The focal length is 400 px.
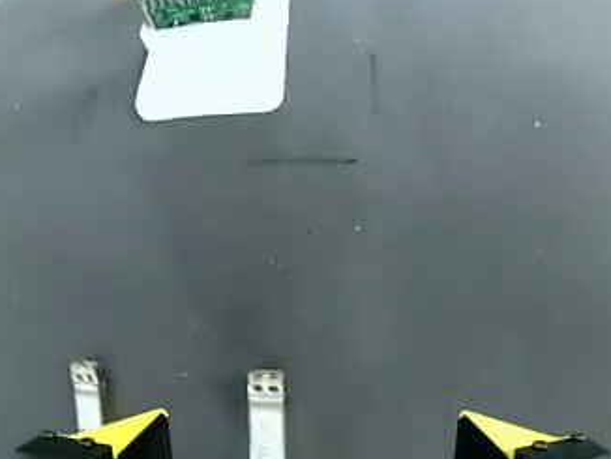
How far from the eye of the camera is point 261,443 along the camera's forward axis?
0.144m

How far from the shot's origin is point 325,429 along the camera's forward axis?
15.1 centimetres

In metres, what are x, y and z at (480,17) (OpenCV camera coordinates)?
(0.112, -0.142, 0.214)

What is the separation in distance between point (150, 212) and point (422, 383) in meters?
0.148

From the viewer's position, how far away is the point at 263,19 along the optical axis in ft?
0.690

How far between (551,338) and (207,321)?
16.2 cm

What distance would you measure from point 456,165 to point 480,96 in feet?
0.164

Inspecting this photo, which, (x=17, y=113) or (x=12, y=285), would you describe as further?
(x=17, y=113)

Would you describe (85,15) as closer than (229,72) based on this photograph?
No

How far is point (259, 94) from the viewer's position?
0.195 m

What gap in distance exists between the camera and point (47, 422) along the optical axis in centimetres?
15.2

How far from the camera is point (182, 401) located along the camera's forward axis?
0.156 meters

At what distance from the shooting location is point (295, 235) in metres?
0.175

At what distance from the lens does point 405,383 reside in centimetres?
15.5

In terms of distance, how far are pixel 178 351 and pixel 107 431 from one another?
0.081m

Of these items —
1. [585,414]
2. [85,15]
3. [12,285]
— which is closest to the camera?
[585,414]

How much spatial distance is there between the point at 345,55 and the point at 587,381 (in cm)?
21.4

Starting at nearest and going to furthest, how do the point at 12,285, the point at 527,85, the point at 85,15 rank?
the point at 12,285 → the point at 527,85 → the point at 85,15

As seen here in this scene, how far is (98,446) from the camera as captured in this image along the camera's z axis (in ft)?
0.226

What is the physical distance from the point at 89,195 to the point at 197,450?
138mm

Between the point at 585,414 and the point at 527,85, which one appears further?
the point at 527,85

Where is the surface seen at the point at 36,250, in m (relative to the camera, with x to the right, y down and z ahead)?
(-0.146, 0.007, 0.179)

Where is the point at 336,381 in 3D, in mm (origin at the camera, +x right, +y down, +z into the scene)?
(13, 63, 157)
